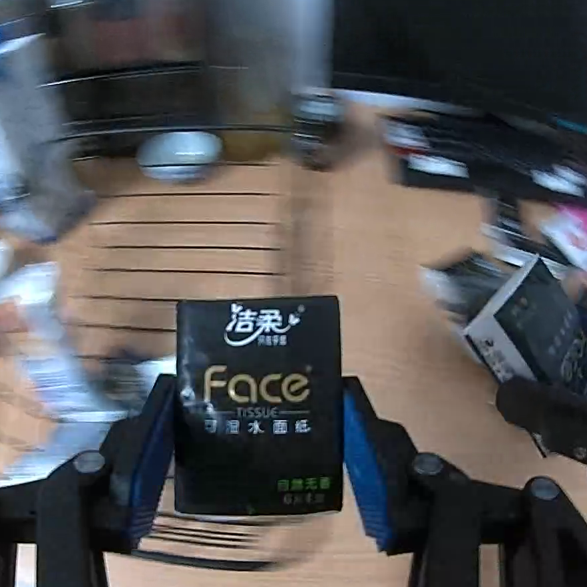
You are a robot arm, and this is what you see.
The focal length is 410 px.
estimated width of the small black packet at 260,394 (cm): 4.5
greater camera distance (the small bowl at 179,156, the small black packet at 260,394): small bowl
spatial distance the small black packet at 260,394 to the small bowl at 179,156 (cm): 34.2
